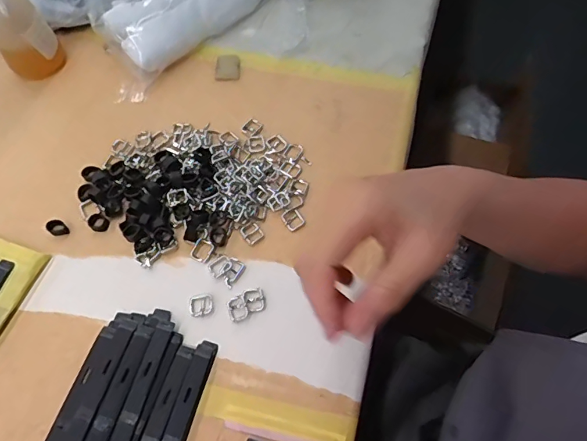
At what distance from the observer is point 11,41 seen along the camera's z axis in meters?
0.506

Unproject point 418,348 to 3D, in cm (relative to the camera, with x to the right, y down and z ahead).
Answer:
(15.4, 15.8, 54.7)

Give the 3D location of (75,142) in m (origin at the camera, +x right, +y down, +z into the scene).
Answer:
(-0.255, -0.091, 0.519)

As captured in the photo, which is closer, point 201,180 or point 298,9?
point 201,180

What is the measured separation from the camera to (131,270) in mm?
435

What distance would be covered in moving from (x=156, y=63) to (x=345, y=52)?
23.7cm

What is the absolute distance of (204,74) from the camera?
1.827 feet

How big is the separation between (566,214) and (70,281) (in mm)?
446

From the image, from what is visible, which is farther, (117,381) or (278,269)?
(278,269)

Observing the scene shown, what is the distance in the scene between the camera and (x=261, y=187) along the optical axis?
1.544ft

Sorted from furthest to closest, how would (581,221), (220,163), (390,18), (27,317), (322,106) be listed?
(390,18) > (322,106) > (220,163) > (27,317) > (581,221)

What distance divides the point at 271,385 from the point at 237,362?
3.5cm

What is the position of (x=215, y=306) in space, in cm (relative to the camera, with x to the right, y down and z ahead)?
(-7.3, 8.1, 41.7)

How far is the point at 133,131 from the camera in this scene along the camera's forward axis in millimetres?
515

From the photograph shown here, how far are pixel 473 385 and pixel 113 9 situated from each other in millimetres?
561

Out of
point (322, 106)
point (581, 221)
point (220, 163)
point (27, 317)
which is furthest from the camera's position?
point (322, 106)

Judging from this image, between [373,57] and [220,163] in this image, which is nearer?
[220,163]

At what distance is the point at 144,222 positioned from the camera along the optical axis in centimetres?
44.6

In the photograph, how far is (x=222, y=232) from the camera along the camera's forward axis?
447mm

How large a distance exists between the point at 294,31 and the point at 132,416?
0.461 m

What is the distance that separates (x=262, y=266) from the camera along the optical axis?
1.426ft

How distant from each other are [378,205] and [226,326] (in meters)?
0.218

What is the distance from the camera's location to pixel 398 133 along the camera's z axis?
1.699 ft
